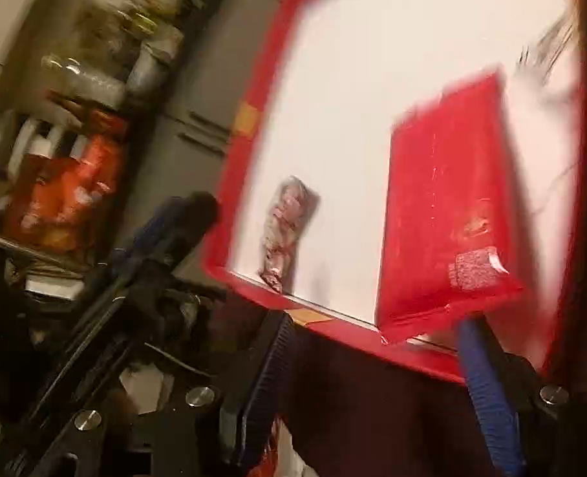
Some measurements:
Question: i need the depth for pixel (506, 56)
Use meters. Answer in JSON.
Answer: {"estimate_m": 0.151}

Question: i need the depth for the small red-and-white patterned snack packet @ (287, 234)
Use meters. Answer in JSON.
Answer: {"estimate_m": 0.259}

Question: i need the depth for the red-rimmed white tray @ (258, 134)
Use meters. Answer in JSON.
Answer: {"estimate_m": 0.332}

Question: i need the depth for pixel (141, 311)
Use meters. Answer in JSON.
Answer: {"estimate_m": 0.182}

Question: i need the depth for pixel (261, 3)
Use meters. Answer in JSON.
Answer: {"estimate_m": 0.862}

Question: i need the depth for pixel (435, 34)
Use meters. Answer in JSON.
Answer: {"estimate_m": 0.192}

